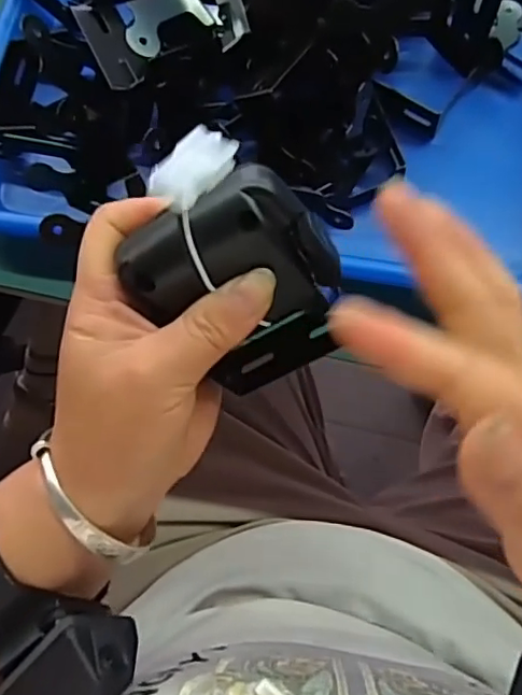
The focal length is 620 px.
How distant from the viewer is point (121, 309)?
236 mm

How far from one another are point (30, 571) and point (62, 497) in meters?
0.03

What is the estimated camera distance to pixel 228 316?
0.22m

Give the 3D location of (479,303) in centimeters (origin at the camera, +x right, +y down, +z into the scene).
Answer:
(7.1, -1.5, 20.0)

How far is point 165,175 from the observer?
14.4 cm

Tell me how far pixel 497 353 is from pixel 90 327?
0.14m

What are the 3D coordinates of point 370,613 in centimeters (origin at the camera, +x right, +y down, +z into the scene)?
(6.7, 15.9, 38.7)

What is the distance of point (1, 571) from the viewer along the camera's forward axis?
247mm

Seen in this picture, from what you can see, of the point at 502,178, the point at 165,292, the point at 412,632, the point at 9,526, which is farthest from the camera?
the point at 412,632

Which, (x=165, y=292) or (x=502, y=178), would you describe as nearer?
(x=165, y=292)

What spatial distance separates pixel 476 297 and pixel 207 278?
3.69 inches

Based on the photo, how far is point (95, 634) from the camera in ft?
0.80

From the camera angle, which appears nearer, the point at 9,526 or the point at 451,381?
the point at 451,381

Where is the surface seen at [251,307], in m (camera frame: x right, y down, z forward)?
(-0.003, -0.015, 0.225)

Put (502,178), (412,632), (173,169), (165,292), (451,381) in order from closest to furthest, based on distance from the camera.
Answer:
(173,169) < (451,381) < (165,292) < (502,178) < (412,632)

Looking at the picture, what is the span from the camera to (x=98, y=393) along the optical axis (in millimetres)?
228

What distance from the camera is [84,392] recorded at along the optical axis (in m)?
0.23

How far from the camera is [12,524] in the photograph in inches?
9.95

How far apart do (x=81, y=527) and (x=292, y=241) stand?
13.3cm

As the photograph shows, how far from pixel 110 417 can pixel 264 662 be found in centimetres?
13.0

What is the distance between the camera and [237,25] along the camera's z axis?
30.5 centimetres

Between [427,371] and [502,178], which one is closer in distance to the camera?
[427,371]

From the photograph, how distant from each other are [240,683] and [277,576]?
0.15 m
